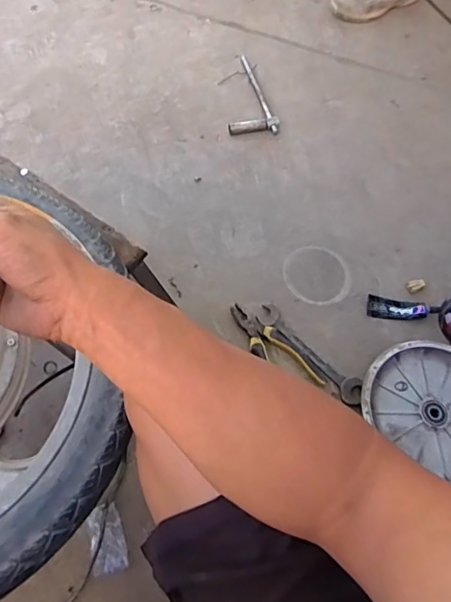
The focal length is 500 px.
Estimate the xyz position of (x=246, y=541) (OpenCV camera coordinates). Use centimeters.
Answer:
(1.5, 17.9, 39.2)

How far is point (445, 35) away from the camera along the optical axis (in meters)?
1.12

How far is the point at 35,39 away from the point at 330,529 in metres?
1.13

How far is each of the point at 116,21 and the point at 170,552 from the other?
1106mm

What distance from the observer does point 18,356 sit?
0.48 m

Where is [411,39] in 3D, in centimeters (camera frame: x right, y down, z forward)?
(41.9, -59.3, 111.0)

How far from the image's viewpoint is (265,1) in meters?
1.15

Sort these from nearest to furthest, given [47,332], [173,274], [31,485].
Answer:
[47,332] < [31,485] < [173,274]

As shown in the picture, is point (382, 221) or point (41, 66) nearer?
point (382, 221)

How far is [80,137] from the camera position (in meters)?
0.97

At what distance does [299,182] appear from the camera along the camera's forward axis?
96.4 centimetres

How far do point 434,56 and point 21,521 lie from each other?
1176mm

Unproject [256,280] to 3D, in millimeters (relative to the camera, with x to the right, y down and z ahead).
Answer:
(52, -38, 871)

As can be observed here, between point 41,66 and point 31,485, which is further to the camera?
point 41,66

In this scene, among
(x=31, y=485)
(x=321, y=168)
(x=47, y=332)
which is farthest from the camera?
(x=321, y=168)

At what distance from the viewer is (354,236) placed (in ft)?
3.01

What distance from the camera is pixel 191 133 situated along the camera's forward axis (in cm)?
98.8

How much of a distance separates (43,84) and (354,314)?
0.78 meters

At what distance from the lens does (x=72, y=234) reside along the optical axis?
1.733 ft

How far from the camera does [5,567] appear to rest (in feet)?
1.30

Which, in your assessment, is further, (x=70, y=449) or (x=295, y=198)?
(x=295, y=198)

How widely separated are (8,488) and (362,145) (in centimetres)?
87.6

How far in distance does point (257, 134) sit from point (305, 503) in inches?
31.57
